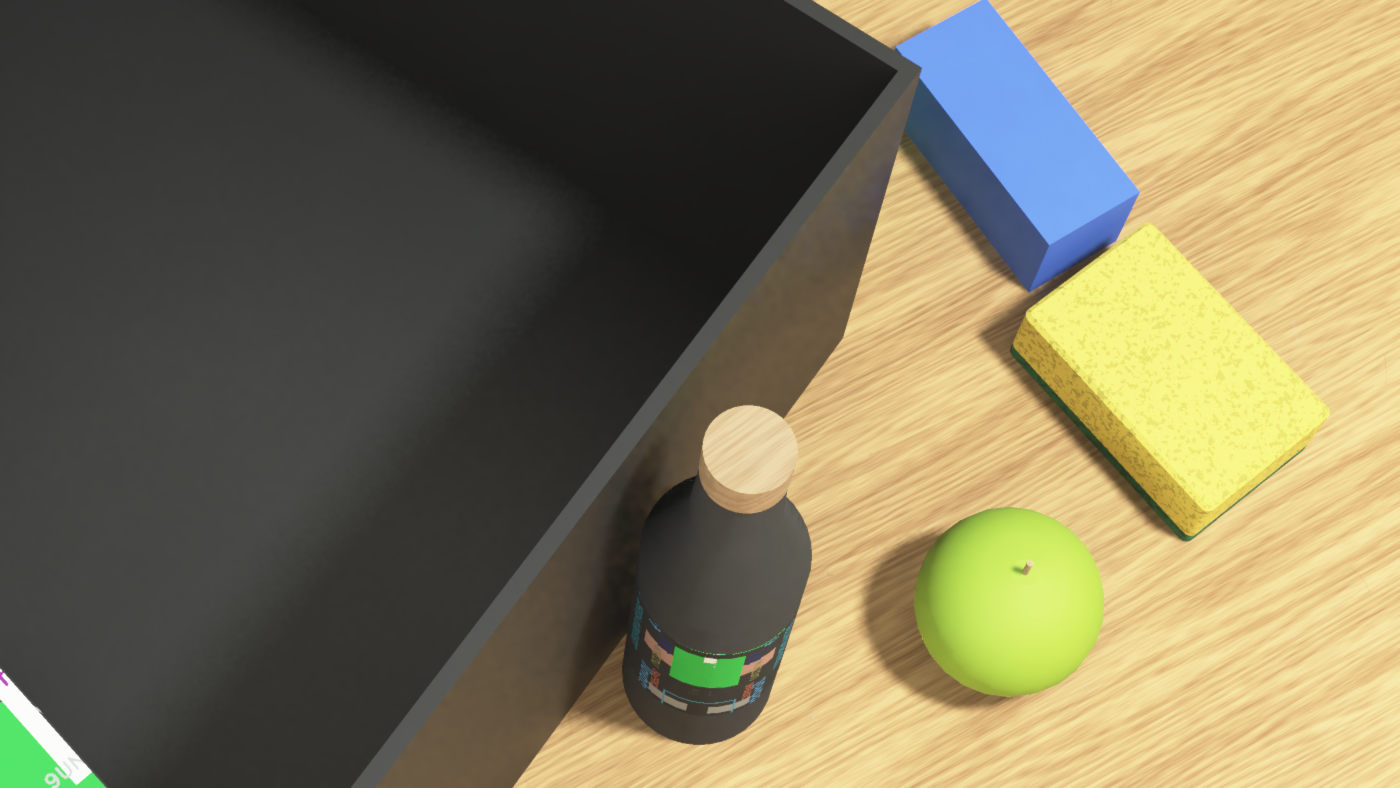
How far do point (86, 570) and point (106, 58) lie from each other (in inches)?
9.18

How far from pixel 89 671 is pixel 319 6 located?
308 millimetres

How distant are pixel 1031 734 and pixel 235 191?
400 mm

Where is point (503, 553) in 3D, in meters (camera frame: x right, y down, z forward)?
(-0.079, 0.064, 1.025)

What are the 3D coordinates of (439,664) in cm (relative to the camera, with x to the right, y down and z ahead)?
(-10.2, 10.6, 100.5)

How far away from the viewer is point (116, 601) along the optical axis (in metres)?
1.005

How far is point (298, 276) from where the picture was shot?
1.067 metres

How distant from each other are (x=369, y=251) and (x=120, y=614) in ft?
0.606

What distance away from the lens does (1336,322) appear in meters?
1.097

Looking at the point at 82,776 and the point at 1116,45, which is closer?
the point at 82,776

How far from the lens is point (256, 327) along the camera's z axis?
3.467 feet

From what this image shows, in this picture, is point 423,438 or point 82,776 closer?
point 82,776

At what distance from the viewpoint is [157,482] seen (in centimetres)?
102.6

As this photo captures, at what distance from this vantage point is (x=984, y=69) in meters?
1.083

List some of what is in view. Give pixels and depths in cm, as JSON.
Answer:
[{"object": "sponge", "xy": [1167, 381], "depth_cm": 103.8}]

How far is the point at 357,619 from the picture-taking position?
1.010m

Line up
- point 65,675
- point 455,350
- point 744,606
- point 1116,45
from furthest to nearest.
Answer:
point 1116,45, point 455,350, point 65,675, point 744,606

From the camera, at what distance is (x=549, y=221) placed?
1086 mm
